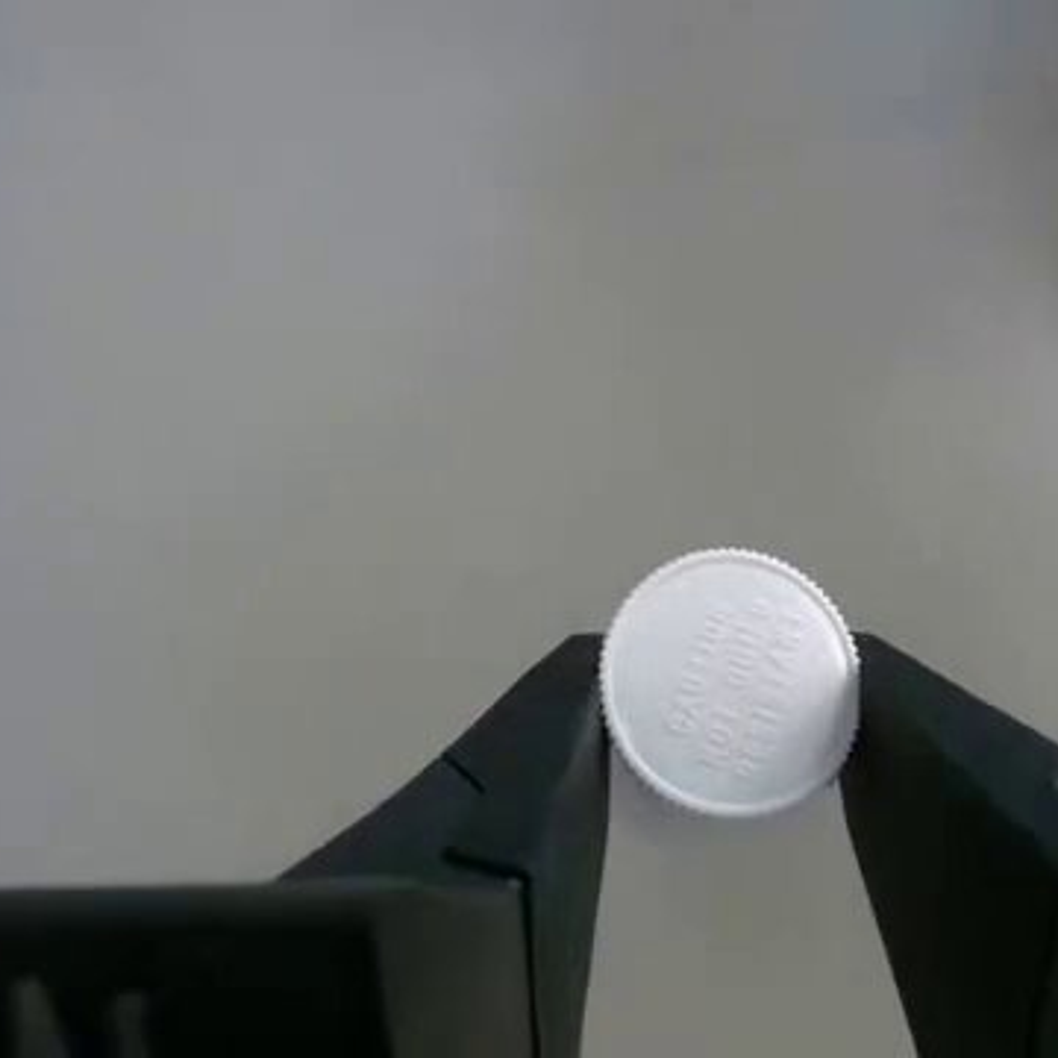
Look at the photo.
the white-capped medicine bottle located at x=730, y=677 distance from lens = 94 millimeters
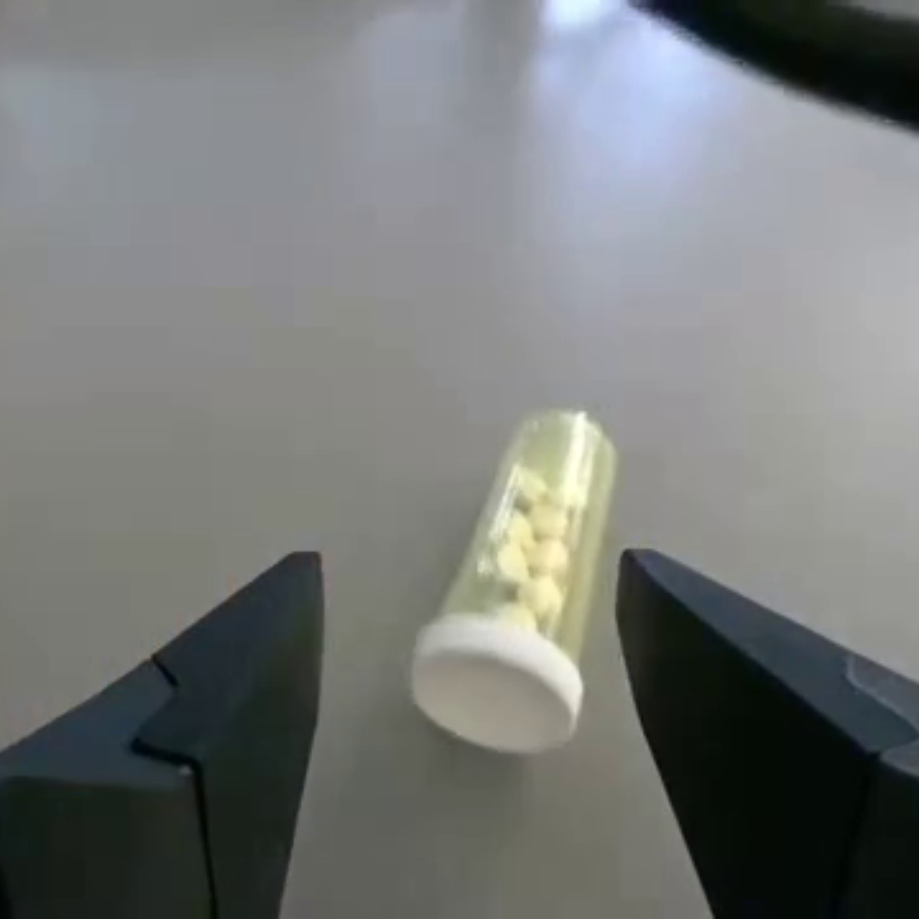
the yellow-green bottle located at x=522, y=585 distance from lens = 134 millimeters
